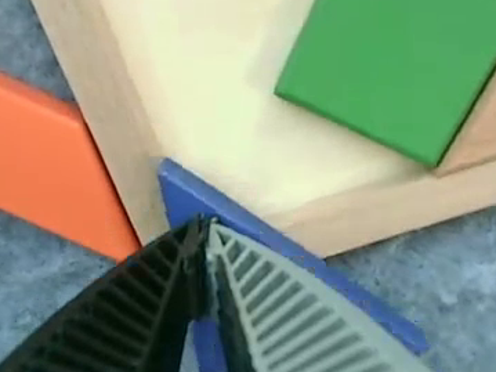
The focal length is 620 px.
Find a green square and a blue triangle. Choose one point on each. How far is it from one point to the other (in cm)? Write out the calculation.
Green square: at (401, 42), depth ≈ 11.7 cm
Blue triangle: at (189, 197), depth ≈ 12.8 cm
Offset across the image ≈ 5.0 cm
Depth offset = 12.8 − 11.7 = 1.1 cm
Total distance = √(offset across the image² + depth offset²) = √(5.0² + 1.1²) = 5.1 cm
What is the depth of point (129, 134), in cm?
12.6
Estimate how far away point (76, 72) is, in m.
0.123
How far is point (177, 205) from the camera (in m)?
0.129
